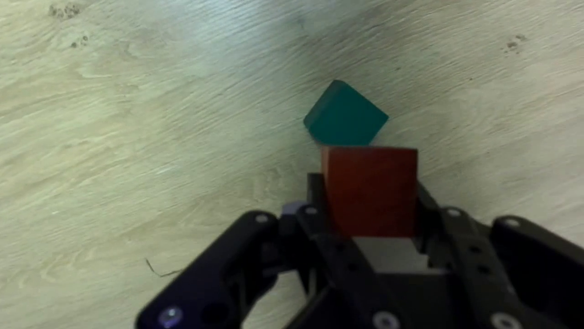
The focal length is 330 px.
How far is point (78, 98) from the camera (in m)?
0.302
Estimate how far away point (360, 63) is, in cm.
31.0
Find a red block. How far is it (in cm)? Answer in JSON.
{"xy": [370, 172], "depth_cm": 14.6}
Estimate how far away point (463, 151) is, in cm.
34.0
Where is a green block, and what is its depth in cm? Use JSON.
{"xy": [345, 120], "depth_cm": 27.0}
